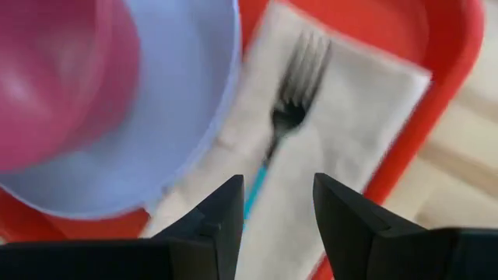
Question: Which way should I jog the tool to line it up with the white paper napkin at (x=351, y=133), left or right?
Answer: Right.

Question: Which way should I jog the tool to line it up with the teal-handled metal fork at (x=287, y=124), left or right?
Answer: Right.

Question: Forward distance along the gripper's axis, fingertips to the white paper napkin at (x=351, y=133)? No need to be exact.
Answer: 0.06 metres.

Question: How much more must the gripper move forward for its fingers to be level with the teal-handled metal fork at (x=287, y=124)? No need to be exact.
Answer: 0.08 metres.

